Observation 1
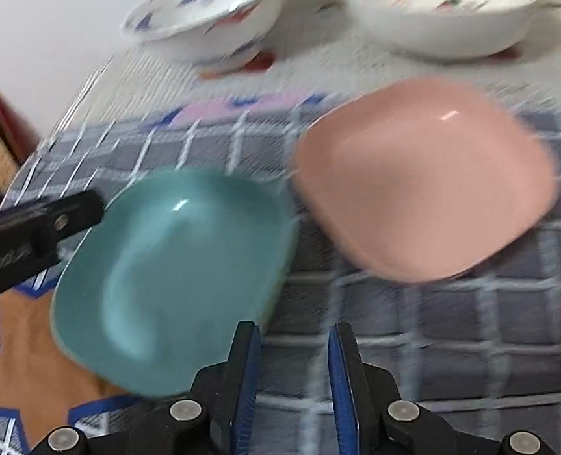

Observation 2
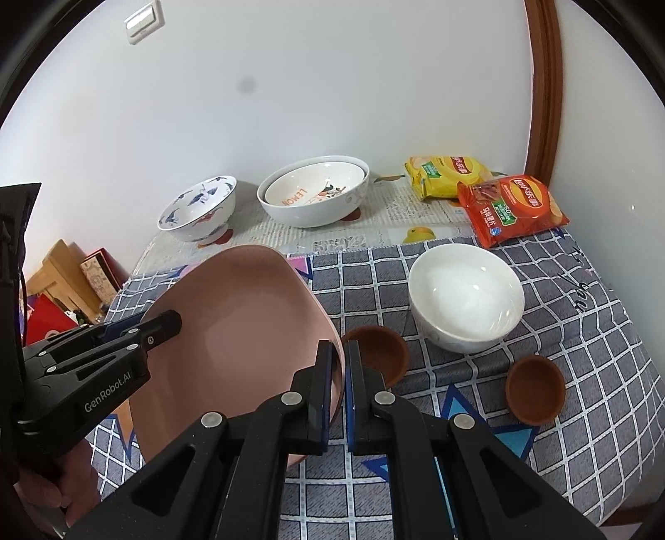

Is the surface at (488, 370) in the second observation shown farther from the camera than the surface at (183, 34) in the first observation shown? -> No.
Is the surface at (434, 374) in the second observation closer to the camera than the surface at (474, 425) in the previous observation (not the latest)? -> No.
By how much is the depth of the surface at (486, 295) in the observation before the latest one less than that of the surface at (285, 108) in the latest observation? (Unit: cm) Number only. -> 21.3
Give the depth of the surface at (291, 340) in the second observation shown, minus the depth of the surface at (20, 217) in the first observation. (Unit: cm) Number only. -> 2.6
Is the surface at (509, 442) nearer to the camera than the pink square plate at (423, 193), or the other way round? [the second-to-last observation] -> surface at (509, 442)
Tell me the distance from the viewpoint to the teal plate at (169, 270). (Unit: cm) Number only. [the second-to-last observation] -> 24.6
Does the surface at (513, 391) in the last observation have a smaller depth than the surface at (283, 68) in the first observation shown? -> Yes.
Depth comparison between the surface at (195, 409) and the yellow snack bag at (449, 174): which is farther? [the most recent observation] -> yellow snack bag at (449, 174)
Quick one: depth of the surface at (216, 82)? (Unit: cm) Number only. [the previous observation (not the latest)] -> 38.1
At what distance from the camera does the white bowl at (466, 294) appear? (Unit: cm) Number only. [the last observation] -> 26.3
